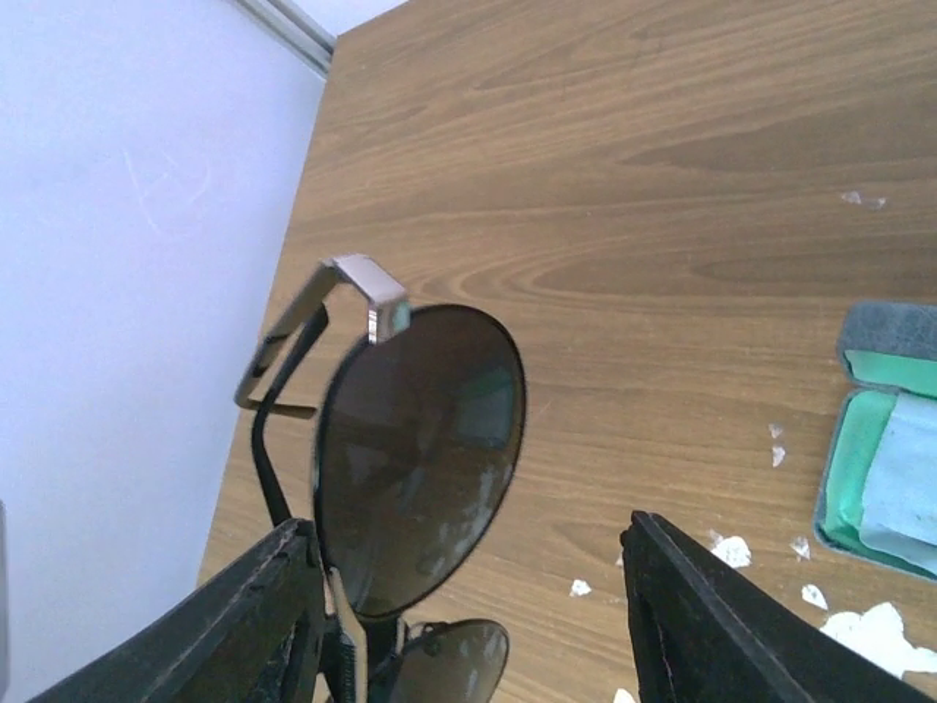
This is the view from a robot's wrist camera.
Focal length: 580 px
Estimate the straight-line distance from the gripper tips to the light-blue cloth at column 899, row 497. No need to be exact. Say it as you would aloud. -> twenty-one centimetres
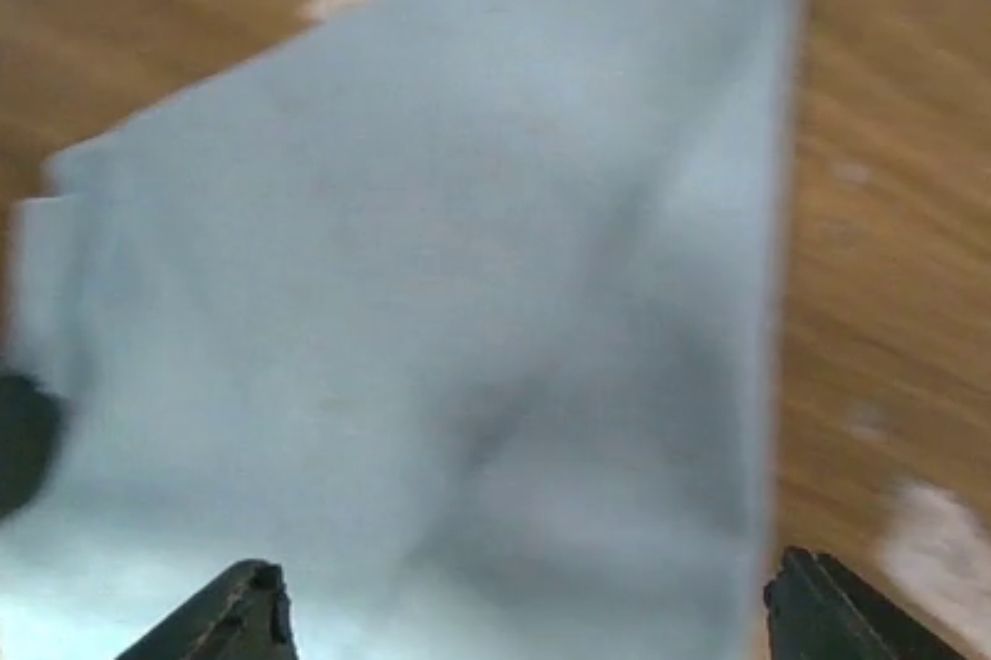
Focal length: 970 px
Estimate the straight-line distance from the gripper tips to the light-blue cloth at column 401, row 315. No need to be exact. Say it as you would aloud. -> five centimetres
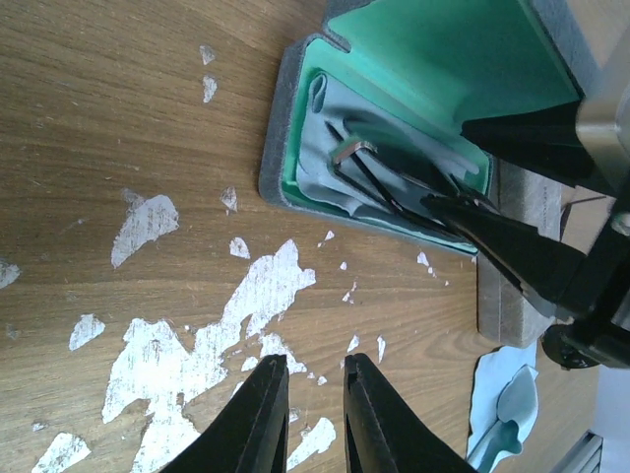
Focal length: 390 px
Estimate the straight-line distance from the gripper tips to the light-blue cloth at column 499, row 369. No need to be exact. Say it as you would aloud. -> twenty-nine centimetres
